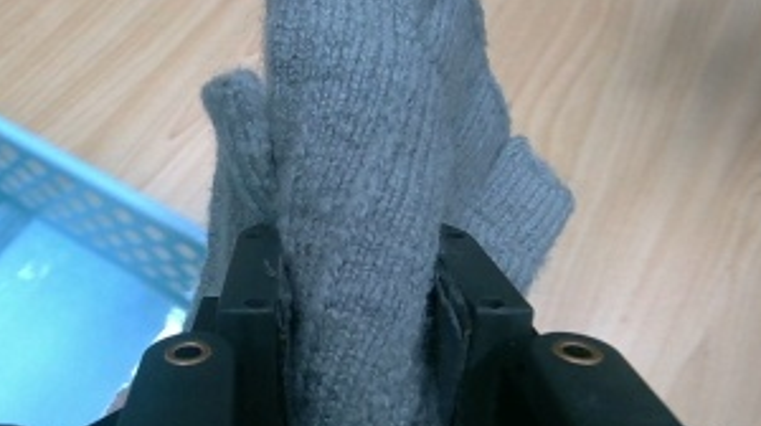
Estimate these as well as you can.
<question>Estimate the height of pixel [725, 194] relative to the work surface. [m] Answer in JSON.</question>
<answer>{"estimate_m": 0.000}</answer>
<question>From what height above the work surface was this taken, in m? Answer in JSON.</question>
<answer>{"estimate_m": 0.256}</answer>
